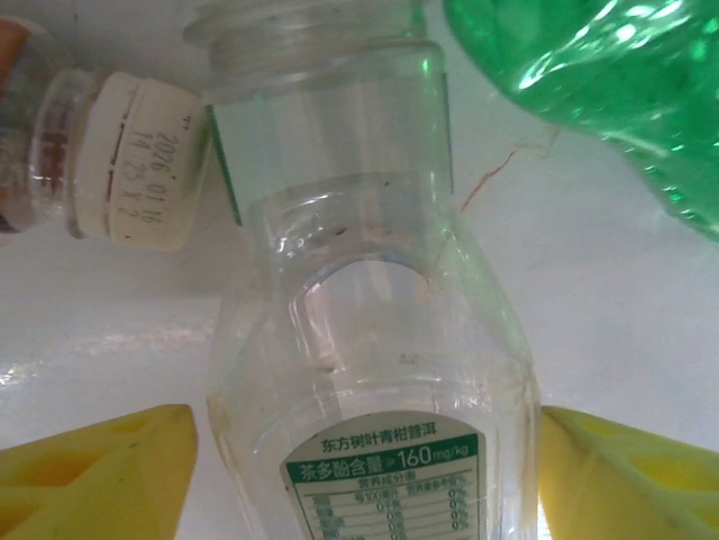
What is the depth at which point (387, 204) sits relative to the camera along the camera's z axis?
0.095 meters

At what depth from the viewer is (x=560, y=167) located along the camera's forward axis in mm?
110

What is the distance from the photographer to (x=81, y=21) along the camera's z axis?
8.9cm

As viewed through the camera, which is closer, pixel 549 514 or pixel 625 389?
pixel 549 514

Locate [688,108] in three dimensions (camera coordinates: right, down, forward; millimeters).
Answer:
(72, -35, 95)

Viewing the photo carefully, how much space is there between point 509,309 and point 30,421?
0.466 feet

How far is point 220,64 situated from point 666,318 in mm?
141

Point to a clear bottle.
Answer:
(361,281)

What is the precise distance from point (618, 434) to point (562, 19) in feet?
0.268

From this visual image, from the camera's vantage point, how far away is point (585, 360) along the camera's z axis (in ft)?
0.445

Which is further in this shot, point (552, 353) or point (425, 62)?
point (552, 353)

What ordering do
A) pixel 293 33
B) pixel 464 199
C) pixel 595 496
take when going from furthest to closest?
pixel 464 199 → pixel 293 33 → pixel 595 496

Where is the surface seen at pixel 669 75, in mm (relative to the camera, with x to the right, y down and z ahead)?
(66, -41, 93)

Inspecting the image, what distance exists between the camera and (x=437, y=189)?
0.104 m

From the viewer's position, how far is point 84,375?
123 millimetres

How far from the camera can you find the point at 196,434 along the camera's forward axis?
3.65 inches

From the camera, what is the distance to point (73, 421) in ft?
0.423

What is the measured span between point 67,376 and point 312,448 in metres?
0.089
